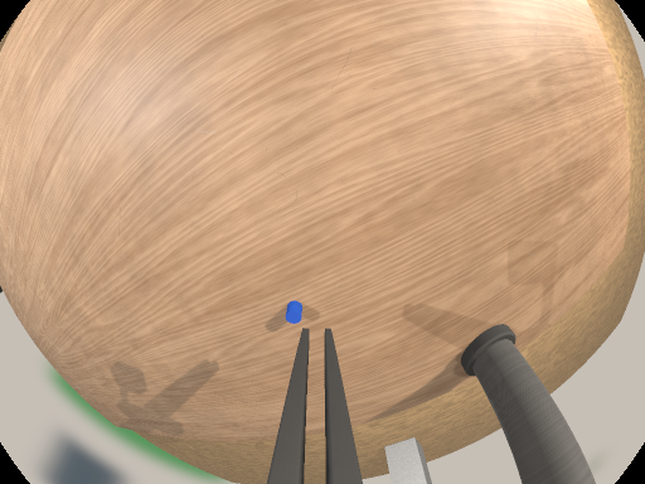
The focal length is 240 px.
The cap at (294, 311) is less than 0.08 metres from camera, true?
[1] Yes [2] No
2

In this image, which is closer: point (435, 411) or point (544, 117)?
[1] point (435, 411) [2] point (544, 117)
2

For point (421, 35) and point (209, 357), whose distance to the camera is larger?
[1] point (421, 35) [2] point (209, 357)
2

